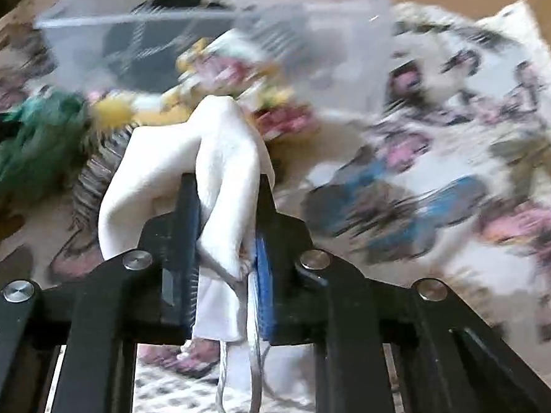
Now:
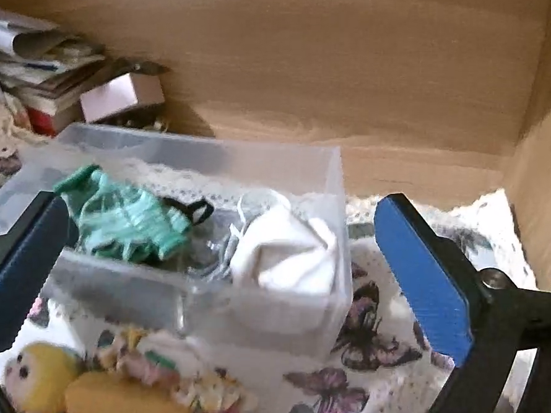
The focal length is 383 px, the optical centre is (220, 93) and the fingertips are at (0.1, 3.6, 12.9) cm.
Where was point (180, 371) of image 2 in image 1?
[244, 63]
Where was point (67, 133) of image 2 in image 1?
out of view
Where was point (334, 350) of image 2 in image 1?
[388, 107]
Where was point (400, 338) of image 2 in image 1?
[448, 106]
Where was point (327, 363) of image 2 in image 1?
[384, 119]
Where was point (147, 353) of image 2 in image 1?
[212, 54]
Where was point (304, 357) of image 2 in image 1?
[362, 113]
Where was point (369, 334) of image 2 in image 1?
[419, 98]
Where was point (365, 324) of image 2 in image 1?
[413, 90]
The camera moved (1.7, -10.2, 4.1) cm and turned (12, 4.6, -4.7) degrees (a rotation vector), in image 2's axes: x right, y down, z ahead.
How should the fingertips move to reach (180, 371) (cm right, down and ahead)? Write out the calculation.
In image 1: (244, 63)
Lens distortion: too large to triangulate
Depth by eye: about 14.1 cm
Right of the camera: about -1.9 cm
Down from the camera: about 12.8 cm
Offset = (right, down, depth) - fingertips = (-1.9, 12.8, 14.1) - (0.1, 3.6, 12.9) = (-2.0, 9.2, 1.2) cm
Between the fingers? no
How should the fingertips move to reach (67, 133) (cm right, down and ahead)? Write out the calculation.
In image 1: out of view, so can't triangulate
Depth by eye: about 34.8 cm
Right of the camera: about -14.8 cm
Down from the camera: about 3.8 cm
Offset = (right, down, depth) - fingertips = (-14.8, 3.8, 34.8) - (0.1, 3.6, 12.9) = (-14.9, 0.2, 21.9) cm
Between the fingers? no
